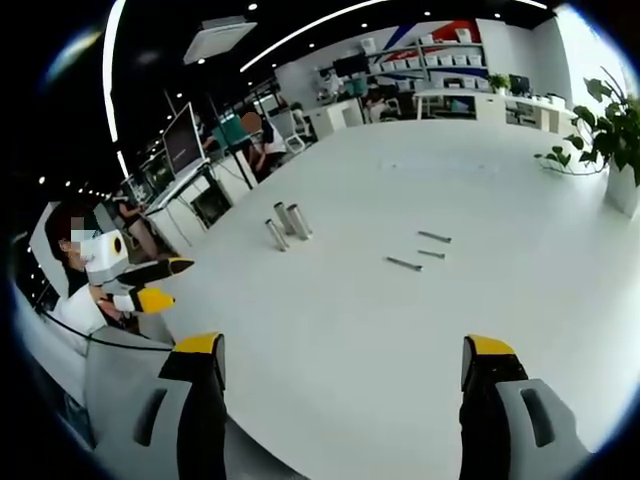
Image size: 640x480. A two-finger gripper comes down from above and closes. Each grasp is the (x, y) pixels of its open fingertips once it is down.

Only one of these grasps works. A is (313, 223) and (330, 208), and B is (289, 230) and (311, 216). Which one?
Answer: B

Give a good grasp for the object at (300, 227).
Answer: [[287, 231], [309, 213]]

